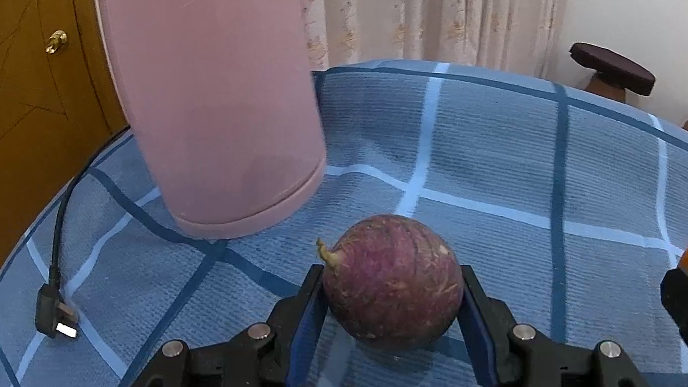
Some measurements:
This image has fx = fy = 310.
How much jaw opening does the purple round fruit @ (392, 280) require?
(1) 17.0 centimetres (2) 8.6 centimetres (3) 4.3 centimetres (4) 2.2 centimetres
(3)
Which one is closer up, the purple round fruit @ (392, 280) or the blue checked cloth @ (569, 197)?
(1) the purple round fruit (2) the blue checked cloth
(1)
